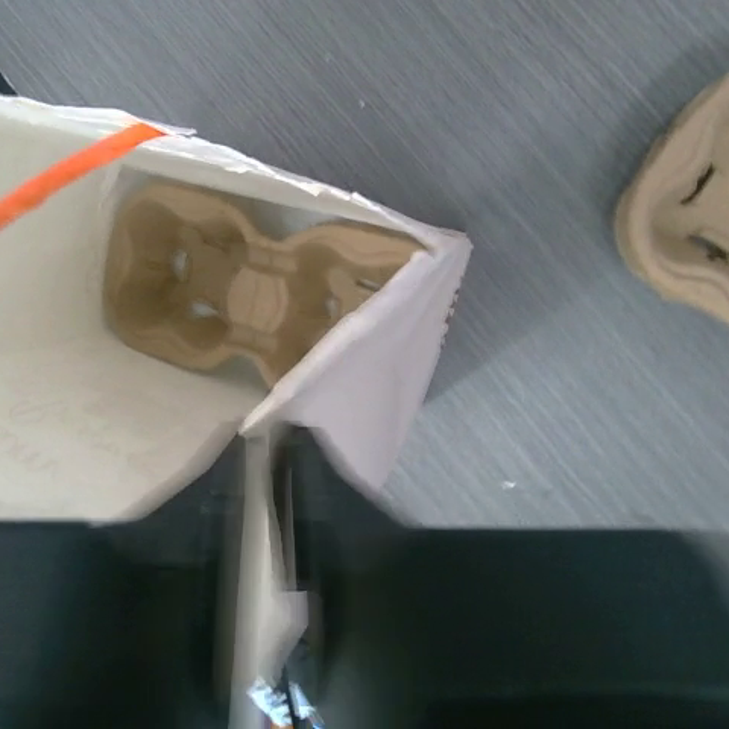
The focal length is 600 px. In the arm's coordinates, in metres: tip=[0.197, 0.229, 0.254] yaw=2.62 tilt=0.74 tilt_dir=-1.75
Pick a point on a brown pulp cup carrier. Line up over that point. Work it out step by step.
Brown pulp cup carrier: at (202, 292)
Spot straight below the gripper: (393, 323)
Gap right in the image ~ -0.125 m
Gap up in the image ~ 0.017 m
Image right, in the arm's axes = (cos(yaw), sin(yaw)) = (cos(2.62), sin(2.62)) = (-0.867, 0.498)
Image up, in the arm's axes = (-sin(yaw), cos(yaw)) = (-0.498, -0.867)
Move = gap right * image right + gap up * image up = -0.125 * (-0.867, 0.498) + 0.017 * (-0.498, -0.867) = (0.100, -0.077) m
Target = tip + move = (0.197, 0.229) + (0.100, -0.077) = (0.297, 0.152) m
Length of the move = sqrt(0.100**2 + (-0.077)**2) = 0.126 m
Already lined up (within 0.02 m)? 0.126 >= 0.02, so no
